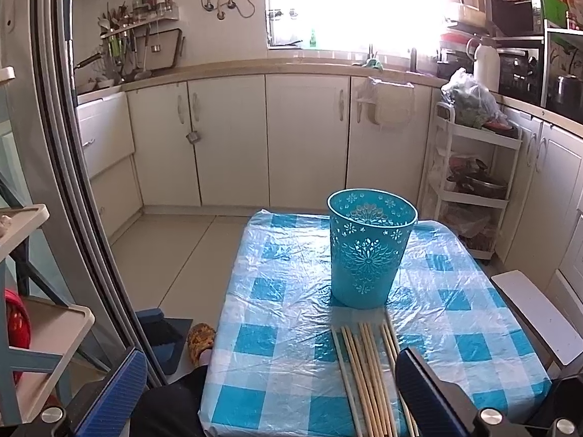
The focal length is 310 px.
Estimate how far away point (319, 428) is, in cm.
31.4
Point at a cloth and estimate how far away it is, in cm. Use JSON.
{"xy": [275, 405], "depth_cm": 34.4}
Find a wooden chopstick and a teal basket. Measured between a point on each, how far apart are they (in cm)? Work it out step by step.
Wooden chopstick: at (345, 377), depth ≈ 37.1 cm
Teal basket: at (372, 237), depth ≈ 39.0 cm
Offset in the image plane ≈ 18.5 cm
Depth offset = 39.0 - 37.1 = 1.9 cm
Straight-line distance = sqrt(offset in the image plane^2 + depth offset^2) = sqrt(18.5^2 + 1.9^2) = 18.6 cm
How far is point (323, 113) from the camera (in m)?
1.24
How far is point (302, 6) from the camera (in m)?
1.37
